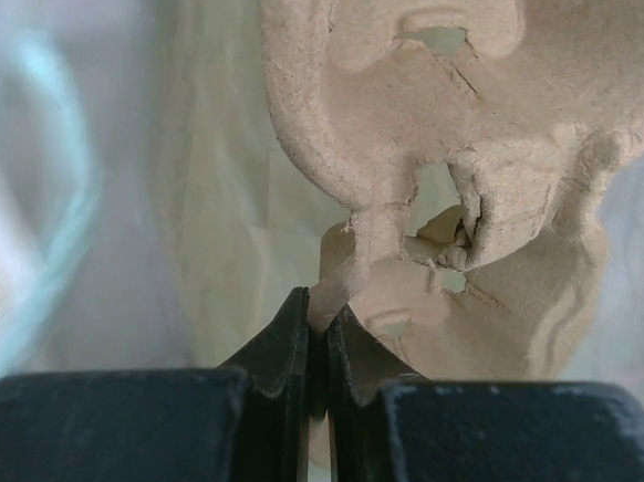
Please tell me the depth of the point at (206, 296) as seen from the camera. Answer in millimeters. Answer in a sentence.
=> By my estimate, the point at (206, 296) is 315 millimeters from the camera.
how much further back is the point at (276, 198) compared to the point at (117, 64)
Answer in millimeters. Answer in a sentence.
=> The depth gap between the point at (117, 64) and the farther point at (276, 198) is 52 millimeters.
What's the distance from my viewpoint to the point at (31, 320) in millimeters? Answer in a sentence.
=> Looking through the camera, the point at (31, 320) is about 286 millimeters away.
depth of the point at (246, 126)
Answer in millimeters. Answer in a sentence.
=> The camera is separated from the point at (246, 126) by 283 millimeters.
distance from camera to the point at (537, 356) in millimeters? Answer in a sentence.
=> The scene depth at the point at (537, 356) is 140 millimeters.
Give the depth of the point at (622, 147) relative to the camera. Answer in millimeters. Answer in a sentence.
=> The depth of the point at (622, 147) is 98 millimeters.
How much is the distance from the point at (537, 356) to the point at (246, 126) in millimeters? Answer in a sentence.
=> Between the point at (537, 356) and the point at (246, 126), the distance is 218 millimeters.
